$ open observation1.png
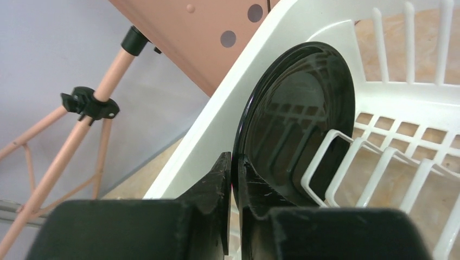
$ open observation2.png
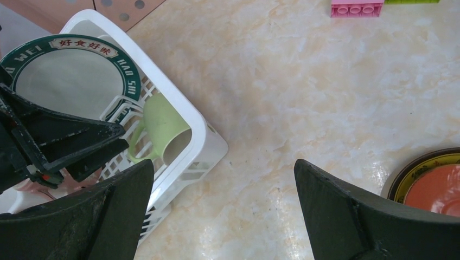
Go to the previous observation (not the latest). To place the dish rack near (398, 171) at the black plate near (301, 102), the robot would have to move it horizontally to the left in the image.
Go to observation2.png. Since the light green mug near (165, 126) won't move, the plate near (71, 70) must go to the right in the image to meet it.
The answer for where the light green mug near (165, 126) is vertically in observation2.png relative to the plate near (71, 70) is down.
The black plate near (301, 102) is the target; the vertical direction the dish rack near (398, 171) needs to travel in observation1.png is up.
